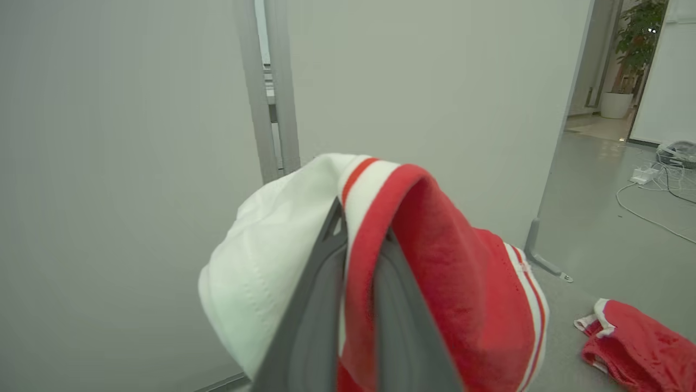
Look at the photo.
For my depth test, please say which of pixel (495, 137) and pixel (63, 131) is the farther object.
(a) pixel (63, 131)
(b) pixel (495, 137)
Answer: b
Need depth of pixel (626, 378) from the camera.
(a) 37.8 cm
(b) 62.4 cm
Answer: a
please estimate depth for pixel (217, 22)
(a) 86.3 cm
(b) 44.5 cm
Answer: b
